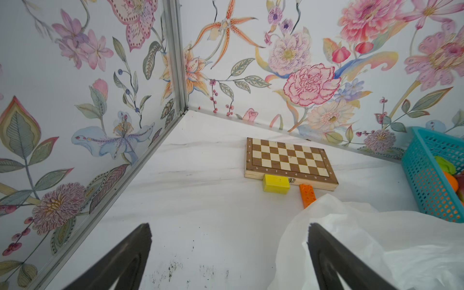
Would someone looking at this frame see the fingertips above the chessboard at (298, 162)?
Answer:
no
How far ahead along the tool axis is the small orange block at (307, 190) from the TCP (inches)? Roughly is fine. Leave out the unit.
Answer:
10
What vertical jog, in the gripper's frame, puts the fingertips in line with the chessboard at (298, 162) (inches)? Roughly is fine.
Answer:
down by 6
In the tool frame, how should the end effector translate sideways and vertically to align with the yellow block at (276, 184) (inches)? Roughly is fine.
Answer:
right by 5; down by 7
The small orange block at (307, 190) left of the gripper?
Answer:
no
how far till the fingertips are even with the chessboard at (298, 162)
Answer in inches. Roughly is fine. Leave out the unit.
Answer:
12
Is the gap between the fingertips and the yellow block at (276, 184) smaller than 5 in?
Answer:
no
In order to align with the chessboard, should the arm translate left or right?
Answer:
right
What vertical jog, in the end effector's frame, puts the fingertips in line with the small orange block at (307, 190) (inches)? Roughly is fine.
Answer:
down by 8
